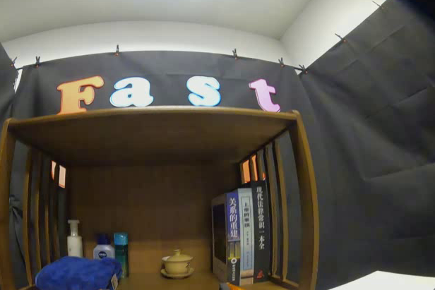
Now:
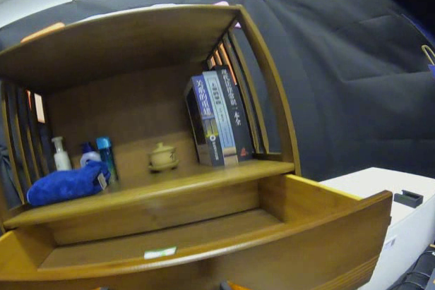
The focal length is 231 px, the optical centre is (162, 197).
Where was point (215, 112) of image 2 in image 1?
[242, 235]
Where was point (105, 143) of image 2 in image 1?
[122, 240]
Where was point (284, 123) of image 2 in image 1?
[309, 264]
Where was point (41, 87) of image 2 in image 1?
[67, 160]
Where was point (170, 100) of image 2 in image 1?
[196, 203]
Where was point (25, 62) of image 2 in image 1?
[57, 136]
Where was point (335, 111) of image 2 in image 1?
[350, 210]
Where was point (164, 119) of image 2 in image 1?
[186, 222]
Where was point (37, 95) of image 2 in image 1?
[62, 167]
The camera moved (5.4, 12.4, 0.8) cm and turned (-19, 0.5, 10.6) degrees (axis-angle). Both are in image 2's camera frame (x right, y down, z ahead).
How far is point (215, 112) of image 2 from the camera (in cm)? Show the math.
Match in image 1: (242, 235)
Lens distortion: too large to triangulate
Estimated depth ≈ 50.5 cm
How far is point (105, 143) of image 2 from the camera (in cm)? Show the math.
Match in image 1: (122, 240)
Lens distortion: too large to triangulate
Estimated depth ≈ 65.3 cm
